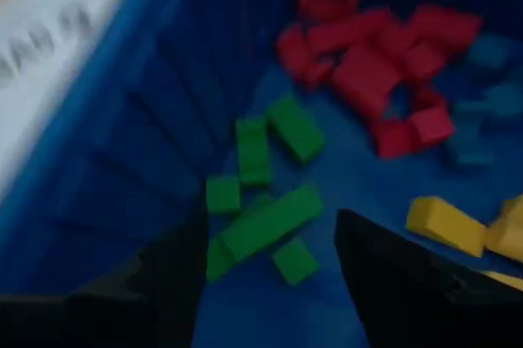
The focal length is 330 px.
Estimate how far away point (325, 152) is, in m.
0.334
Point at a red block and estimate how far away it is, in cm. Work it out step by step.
Location: (430, 120)
Edges: (425, 109), (440, 143)
Span in pixels = √((440 - 425)² + (143 - 109)²) = 37 px
Real span ≈ 3.4 cm
Distance from the camera = focal length · real span / span in pixels = 330 · 3.4 / 37 = 30.3 cm
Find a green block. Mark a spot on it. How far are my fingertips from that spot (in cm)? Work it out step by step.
Where the fingertips would meet: at (275, 223), depth ≈ 11.0 cm
Green block: at (293, 123), depth ≈ 31.8 cm
Ahead = object depth - fingertip depth = 31.8 - 11.0 = 20.8 cm
Right of the fingertips ≈ 3.7 cm
Down from the fingertips ≈ -5.9 cm
Total distance = √(ahead² + right² + down²) = √(20.8² + 3.7² + (-5.9)²) = 21.9 cm
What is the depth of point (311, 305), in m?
0.290
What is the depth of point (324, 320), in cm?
28.5
